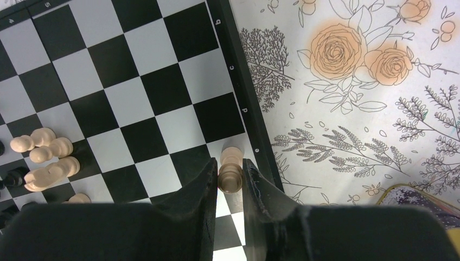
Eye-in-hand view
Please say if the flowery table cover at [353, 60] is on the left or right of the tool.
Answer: Right
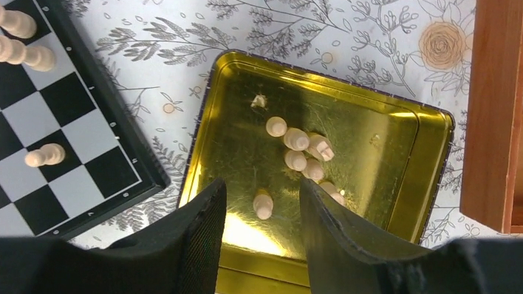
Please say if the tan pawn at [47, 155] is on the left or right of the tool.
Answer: Left
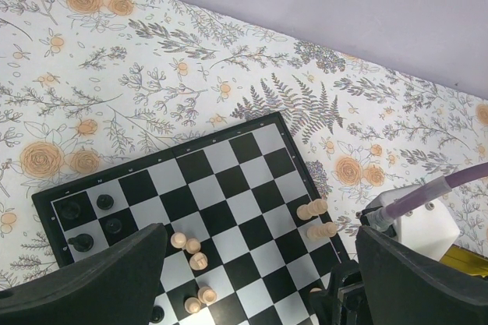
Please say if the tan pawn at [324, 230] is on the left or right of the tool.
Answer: Right
